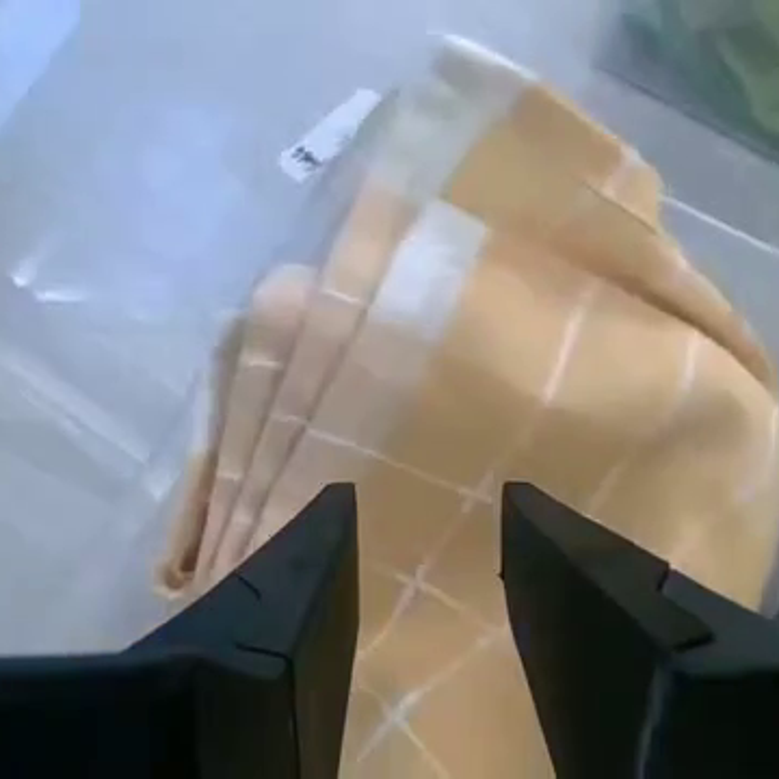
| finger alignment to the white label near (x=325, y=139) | Left by 33 millimeters; up by 51 millimeters. |
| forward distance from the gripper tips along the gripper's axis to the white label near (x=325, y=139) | 284 millimeters. |
